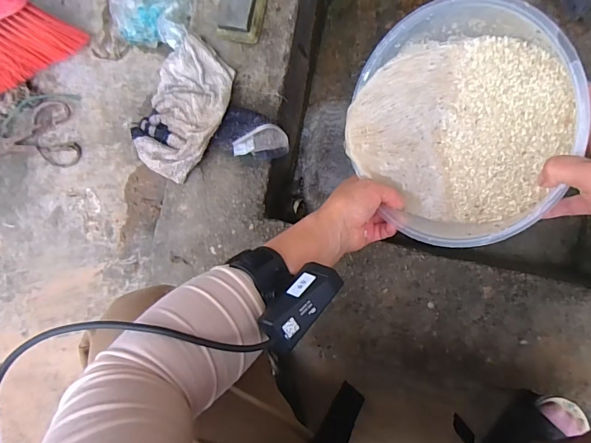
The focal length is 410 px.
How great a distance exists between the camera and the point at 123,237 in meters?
0.68

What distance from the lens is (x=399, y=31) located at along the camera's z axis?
0.41m

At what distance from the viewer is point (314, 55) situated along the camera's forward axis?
65.5 cm

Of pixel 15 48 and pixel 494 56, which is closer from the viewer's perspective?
pixel 494 56

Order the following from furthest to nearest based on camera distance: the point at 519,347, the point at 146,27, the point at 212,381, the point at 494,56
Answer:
the point at 146,27, the point at 519,347, the point at 494,56, the point at 212,381

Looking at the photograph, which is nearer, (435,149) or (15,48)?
(435,149)

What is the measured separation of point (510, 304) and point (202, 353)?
39.7cm

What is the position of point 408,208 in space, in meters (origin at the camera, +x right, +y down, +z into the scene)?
(0.123, -0.014, 0.438)

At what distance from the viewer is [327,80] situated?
66.9 centimetres

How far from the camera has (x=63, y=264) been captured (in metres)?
0.70

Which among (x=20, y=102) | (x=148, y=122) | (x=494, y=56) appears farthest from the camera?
(x=20, y=102)

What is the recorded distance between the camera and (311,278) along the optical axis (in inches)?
12.76

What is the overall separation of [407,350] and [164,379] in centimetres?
36.4

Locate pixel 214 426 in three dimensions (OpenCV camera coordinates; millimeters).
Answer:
(-65, 165, 337)

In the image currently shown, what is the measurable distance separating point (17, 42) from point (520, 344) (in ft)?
2.77

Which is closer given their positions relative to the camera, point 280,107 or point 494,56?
point 494,56

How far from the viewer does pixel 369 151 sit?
448 millimetres

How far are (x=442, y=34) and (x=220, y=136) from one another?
11.98 inches

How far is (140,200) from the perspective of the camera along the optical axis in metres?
0.67

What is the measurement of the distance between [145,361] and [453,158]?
34.8cm

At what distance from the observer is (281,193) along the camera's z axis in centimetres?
64.0

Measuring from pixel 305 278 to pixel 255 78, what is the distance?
0.34 metres

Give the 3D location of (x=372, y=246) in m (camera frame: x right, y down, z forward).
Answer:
(0.103, 0.033, 0.543)
